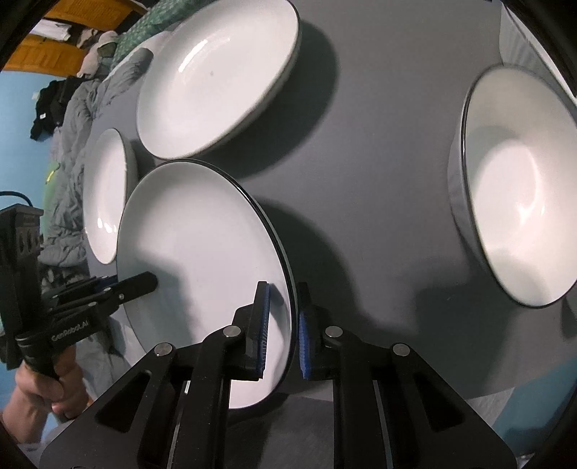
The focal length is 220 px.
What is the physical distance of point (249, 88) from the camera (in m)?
0.14

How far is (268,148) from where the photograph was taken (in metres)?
0.15

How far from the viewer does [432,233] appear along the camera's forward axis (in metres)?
0.11

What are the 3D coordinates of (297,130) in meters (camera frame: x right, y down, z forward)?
(0.012, -0.071, 0.141)

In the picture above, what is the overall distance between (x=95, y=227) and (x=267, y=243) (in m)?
0.30

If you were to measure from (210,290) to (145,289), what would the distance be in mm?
67

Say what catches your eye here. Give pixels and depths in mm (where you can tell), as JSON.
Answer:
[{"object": "deep white bowl", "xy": [515, 187]}, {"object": "grey table", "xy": [360, 162], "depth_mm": 127}]

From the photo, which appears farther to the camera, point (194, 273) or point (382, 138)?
point (194, 273)

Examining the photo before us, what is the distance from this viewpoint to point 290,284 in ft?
0.33

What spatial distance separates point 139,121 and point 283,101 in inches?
5.73

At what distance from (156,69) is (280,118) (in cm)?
15.6

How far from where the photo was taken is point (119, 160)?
22.0 cm

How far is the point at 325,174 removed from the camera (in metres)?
0.14

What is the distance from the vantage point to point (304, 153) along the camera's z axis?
141mm

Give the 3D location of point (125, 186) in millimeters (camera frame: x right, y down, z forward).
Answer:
(-153, -48, 179)

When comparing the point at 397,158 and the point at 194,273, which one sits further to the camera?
the point at 194,273

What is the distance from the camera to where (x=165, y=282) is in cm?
17.3

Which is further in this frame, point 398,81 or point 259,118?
point 259,118
